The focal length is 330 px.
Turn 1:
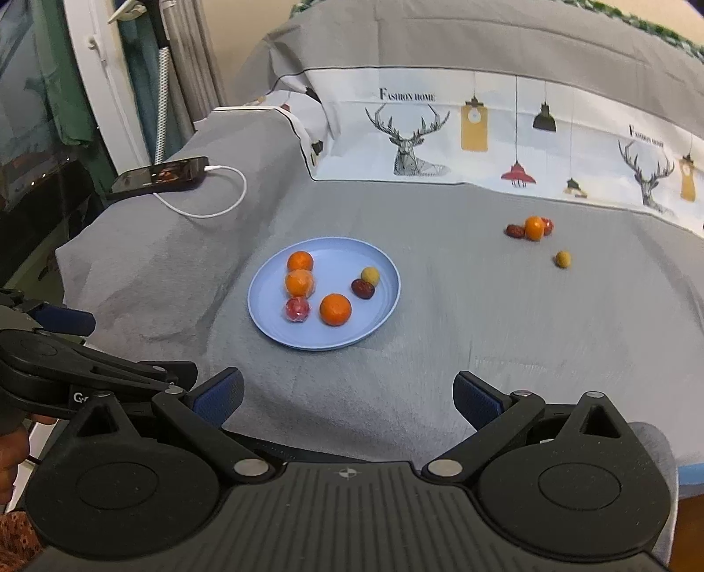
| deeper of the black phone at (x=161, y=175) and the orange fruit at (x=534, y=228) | orange fruit |
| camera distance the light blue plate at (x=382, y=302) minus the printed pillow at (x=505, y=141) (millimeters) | -204 |
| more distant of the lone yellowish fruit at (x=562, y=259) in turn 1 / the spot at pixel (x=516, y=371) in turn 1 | lone yellowish fruit at (x=562, y=259) in turn 1 |
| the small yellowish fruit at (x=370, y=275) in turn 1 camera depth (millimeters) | 429 |
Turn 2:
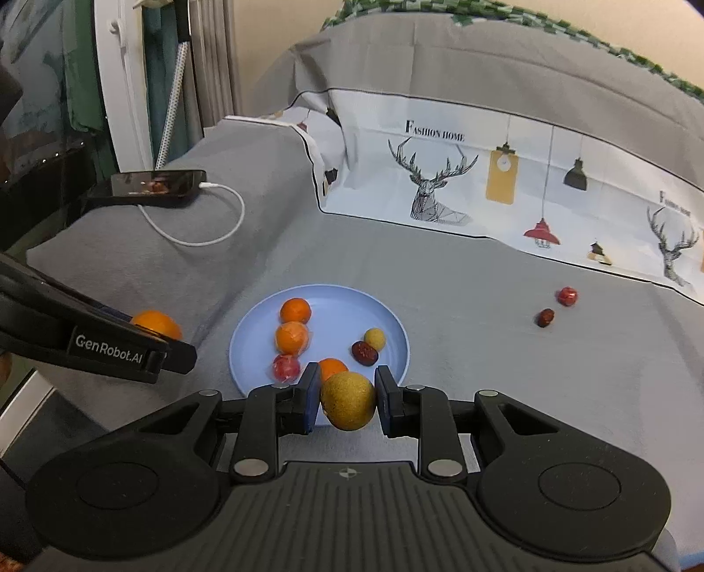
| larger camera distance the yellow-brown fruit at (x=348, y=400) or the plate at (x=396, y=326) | plate |
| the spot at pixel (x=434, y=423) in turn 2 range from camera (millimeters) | 76 |
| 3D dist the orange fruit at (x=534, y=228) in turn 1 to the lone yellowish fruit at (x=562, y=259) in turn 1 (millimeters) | 71 |
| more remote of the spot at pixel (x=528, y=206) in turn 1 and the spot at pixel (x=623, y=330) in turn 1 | spot at pixel (x=528, y=206) in turn 1 |
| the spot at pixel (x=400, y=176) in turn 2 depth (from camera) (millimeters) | 654 |
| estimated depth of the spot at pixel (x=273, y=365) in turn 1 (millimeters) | 376 |
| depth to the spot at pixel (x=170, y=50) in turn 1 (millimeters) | 594 |
